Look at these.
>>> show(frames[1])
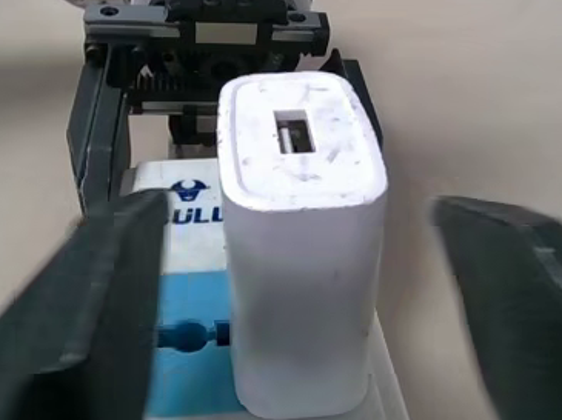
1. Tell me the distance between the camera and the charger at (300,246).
8.8 cm.
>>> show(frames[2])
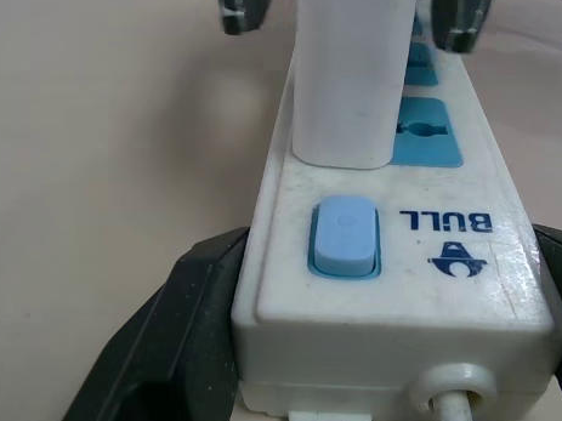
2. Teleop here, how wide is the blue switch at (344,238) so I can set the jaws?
1.3 cm.
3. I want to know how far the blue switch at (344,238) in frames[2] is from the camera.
8.9 cm.
